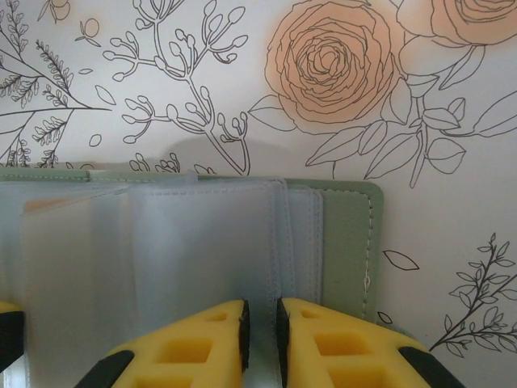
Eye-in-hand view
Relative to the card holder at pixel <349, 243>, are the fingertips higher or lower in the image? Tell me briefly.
In the image, the fingertips appear lower than the card holder at pixel <349, 243>.
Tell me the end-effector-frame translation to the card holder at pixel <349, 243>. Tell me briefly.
Move the gripper 0.025 m right, 0.019 m up and 0.008 m forward.
